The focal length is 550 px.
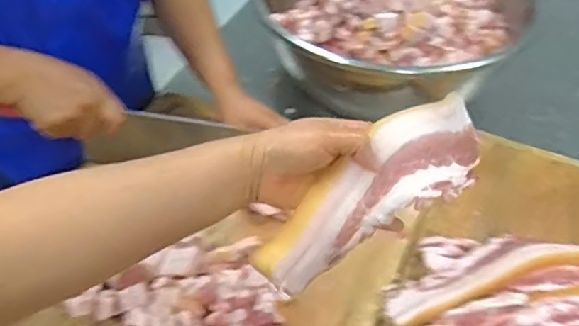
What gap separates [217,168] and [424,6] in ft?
1.950

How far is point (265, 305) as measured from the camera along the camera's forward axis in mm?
602

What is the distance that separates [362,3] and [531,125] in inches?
13.34

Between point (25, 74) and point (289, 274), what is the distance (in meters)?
0.375

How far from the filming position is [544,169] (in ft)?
2.598

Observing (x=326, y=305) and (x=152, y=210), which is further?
(x=326, y=305)

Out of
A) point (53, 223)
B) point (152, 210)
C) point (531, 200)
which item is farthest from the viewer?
point (531, 200)

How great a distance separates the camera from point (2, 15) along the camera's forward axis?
58.6 cm

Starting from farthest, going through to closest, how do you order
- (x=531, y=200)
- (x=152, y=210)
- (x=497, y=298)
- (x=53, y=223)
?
(x=531, y=200) → (x=497, y=298) → (x=152, y=210) → (x=53, y=223)

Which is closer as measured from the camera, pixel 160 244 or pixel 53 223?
pixel 53 223

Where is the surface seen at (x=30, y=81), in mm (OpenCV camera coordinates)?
(-274, -87, 582)

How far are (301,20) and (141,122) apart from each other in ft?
1.194

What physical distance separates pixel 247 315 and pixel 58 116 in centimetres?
30.3

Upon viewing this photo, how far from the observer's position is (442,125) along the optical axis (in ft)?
1.427

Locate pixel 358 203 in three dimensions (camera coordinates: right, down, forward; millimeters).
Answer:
(51, 30, 404)

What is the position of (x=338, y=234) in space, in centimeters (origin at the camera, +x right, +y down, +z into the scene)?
(3.6, 5.3, 40.7)

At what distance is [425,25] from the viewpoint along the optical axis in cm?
84.8

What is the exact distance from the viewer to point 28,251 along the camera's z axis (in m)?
0.311

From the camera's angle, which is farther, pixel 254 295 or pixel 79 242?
pixel 254 295

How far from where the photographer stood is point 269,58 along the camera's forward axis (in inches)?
39.49

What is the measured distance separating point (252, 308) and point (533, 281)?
305 millimetres

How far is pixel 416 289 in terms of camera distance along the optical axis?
0.603 m

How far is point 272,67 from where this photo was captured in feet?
3.290
